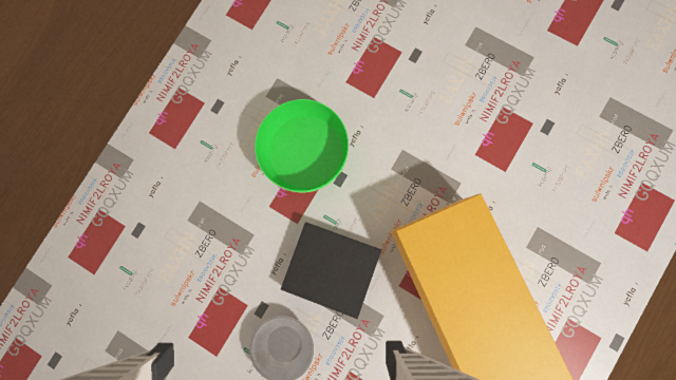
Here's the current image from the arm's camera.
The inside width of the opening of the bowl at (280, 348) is 74 mm.
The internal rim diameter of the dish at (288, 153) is 116 mm.
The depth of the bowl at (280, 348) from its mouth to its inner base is 20 mm.
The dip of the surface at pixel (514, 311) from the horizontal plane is 0°.
